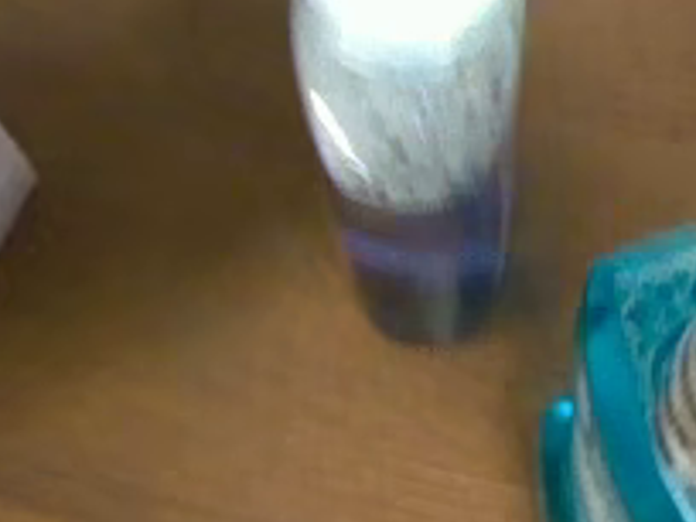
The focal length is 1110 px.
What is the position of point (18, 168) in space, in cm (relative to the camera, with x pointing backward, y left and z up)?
(-33.2, 8.6, 2.5)

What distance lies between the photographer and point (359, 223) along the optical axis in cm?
24.2

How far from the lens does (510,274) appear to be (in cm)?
31.5

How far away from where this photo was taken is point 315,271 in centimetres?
32.1

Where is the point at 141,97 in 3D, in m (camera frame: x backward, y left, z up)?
(-0.348, 0.057, 0.047)

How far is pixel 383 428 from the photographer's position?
11.82 inches

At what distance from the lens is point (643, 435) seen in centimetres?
15.9

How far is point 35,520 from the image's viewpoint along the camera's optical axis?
30.1 centimetres

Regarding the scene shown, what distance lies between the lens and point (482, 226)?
24.6 cm

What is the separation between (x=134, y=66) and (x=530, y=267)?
0.434 feet

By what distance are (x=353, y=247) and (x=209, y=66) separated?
0.110m

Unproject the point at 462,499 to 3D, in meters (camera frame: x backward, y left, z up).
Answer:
(-0.290, -0.030, -0.063)

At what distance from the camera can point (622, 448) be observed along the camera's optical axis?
16.5cm

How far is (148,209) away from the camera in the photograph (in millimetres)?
333

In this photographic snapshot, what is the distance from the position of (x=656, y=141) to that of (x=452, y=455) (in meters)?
0.114

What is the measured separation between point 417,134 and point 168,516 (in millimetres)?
136

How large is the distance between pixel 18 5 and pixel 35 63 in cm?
2.1
